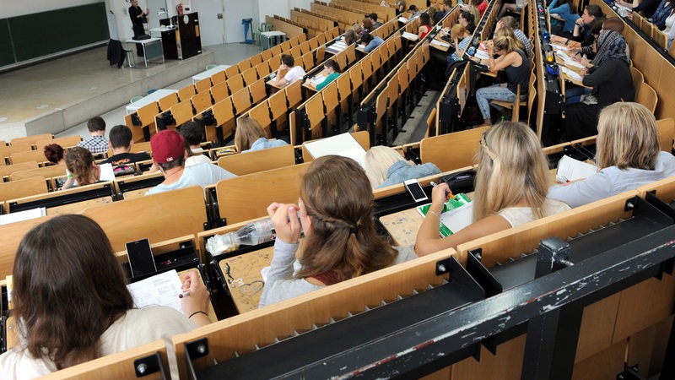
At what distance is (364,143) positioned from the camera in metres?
4.10

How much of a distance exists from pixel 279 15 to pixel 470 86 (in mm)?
10338

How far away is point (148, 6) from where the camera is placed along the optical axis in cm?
1312

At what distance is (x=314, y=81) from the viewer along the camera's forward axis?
278 inches

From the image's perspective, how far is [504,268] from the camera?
4.63 ft

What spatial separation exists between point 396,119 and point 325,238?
515 cm

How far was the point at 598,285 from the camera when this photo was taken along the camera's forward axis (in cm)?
103

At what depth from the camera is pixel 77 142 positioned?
6.93 m

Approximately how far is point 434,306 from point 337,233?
1.56 feet

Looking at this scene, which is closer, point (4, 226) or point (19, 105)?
point (4, 226)

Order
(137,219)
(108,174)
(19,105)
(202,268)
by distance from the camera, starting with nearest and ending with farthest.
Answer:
(202,268), (137,219), (108,174), (19,105)

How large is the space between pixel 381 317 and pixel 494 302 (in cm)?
33

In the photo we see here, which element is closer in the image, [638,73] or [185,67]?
[638,73]

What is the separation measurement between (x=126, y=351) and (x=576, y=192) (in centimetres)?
208

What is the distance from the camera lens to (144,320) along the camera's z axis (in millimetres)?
1425

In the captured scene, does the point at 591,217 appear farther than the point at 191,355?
Yes

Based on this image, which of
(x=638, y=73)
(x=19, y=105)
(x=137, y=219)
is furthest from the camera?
(x=19, y=105)

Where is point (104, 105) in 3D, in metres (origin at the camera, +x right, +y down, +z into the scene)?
(-4.30, -1.56, 9.69)

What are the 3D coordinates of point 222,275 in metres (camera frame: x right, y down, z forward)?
(-0.49, 0.36, 2.21)

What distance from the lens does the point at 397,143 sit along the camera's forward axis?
256 inches

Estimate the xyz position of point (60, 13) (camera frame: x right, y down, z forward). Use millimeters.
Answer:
(-6480, -4113, 12281)

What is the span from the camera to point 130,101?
1039 centimetres

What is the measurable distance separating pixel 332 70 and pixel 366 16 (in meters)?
5.66
